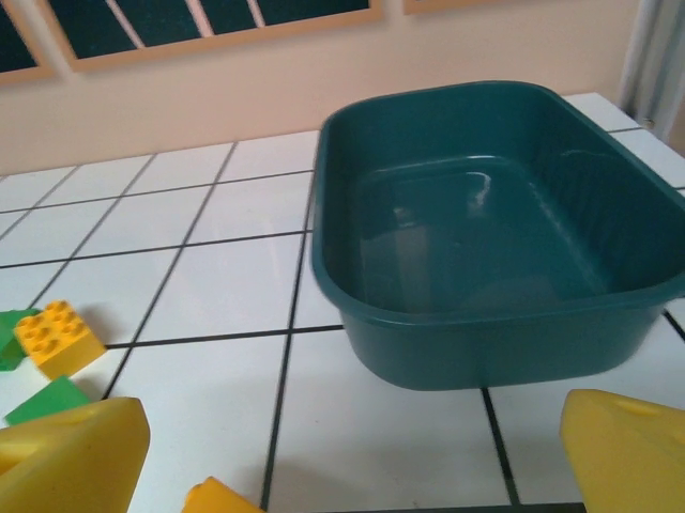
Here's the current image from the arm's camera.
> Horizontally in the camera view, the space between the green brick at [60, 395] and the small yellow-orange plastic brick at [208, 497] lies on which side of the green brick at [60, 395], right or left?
right
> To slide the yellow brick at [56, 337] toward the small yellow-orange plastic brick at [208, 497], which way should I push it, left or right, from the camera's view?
right
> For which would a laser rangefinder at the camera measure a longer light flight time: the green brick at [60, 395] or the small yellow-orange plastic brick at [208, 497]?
the green brick
